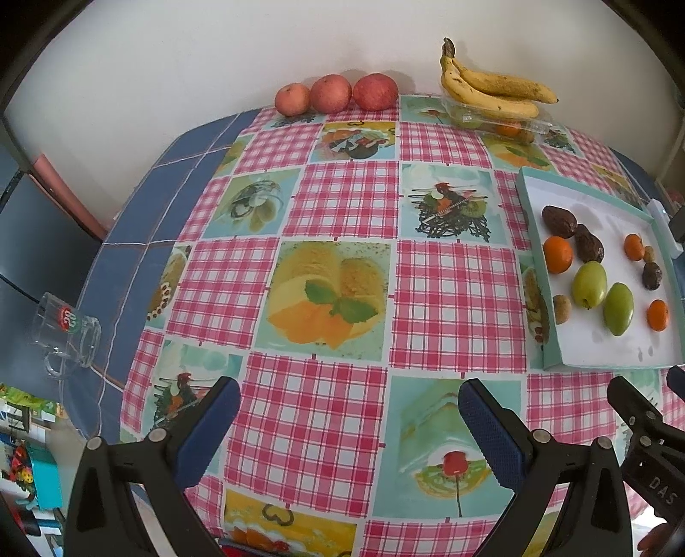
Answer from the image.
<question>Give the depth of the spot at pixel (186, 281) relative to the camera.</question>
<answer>It's roughly 271 mm from the lens.</answer>
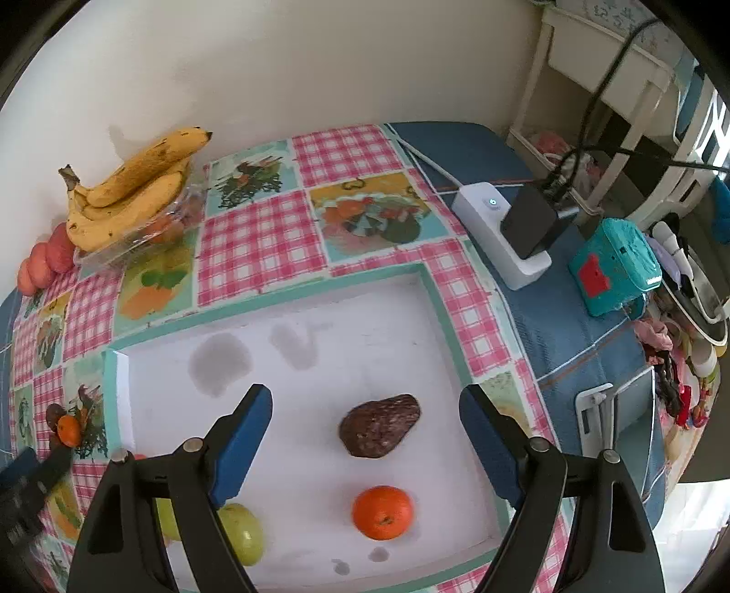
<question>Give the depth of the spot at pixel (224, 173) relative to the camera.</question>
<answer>It's roughly 306 mm from the lens.</answer>
